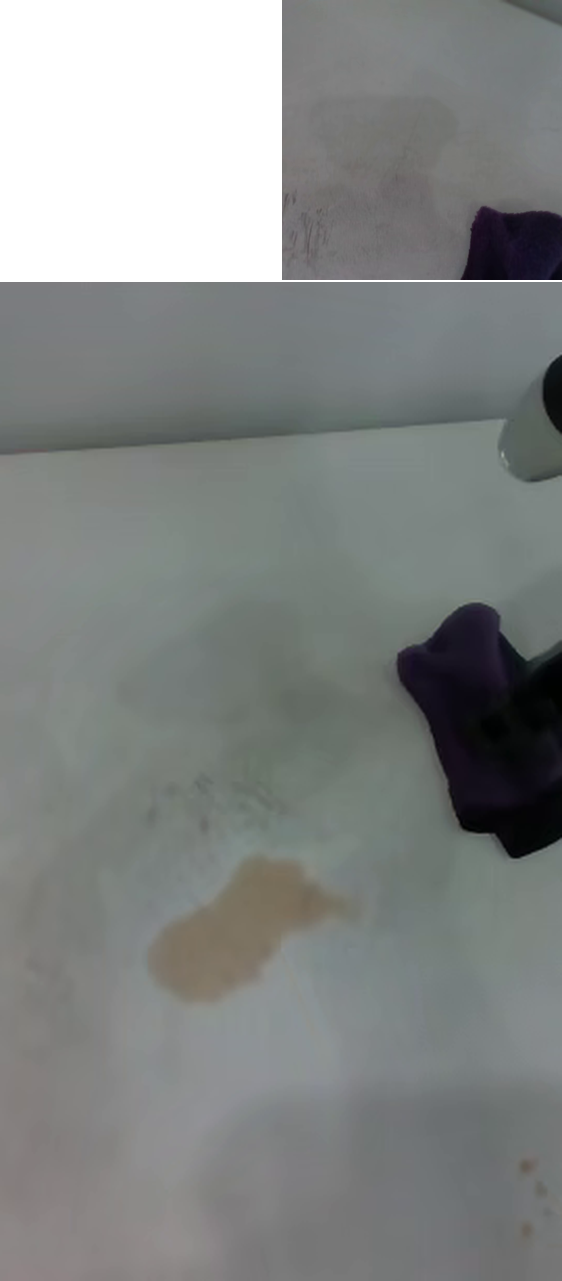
[request] Camera distance of the bare table near (416,70), in cm? Number only.
[reply] 33.1
[request] Camera distance of the surface at (542,102), in cm? Number only.
[reply] 32.9
[request] Camera distance of the surface at (552,161), in cm? Number only.
[reply] 30.2
[request] Camera distance of the surface at (383,93), in cm? Number only.
[reply] 31.7
